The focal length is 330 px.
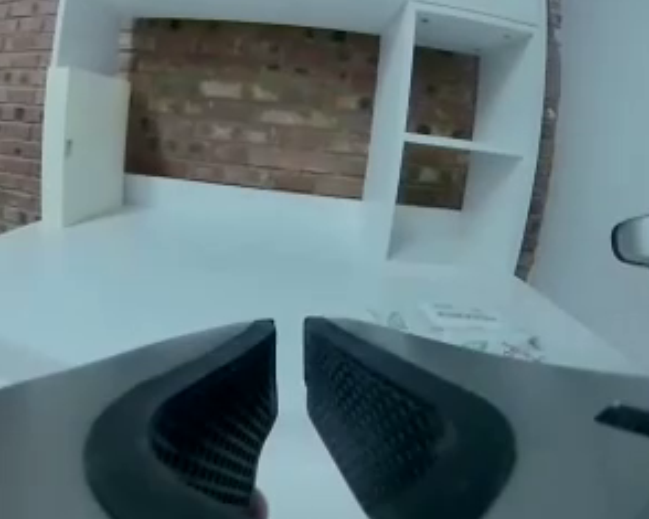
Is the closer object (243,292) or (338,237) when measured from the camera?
(243,292)

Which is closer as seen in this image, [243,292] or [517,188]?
[243,292]

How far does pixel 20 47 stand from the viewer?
0.634 m

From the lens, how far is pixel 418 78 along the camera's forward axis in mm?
792

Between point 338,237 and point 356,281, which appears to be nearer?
point 356,281

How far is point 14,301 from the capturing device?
320mm

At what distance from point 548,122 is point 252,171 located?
0.896 meters

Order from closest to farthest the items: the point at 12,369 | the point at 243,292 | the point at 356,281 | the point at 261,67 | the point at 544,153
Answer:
the point at 12,369, the point at 243,292, the point at 356,281, the point at 261,67, the point at 544,153

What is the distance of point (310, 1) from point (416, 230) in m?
0.597

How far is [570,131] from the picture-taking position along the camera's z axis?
0.834 meters

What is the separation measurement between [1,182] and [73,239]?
0.699 meters

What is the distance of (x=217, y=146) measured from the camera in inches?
32.05

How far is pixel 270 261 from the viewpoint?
0.604 meters

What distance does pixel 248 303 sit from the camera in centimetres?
45.8

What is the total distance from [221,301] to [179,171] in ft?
1.778

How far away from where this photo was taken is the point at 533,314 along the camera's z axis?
1.709 ft

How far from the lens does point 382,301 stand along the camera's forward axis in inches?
20.35

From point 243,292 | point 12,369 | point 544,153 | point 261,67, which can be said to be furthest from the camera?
point 544,153

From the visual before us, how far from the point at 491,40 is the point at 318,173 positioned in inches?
20.76

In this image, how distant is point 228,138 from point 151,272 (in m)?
0.478

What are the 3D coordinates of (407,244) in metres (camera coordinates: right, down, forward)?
(0.186, -0.031, 0.756)

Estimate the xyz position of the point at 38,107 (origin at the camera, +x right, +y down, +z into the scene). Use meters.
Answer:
(-0.871, -0.416, 0.719)

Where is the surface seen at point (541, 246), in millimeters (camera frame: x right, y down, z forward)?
(688, -12, 999)
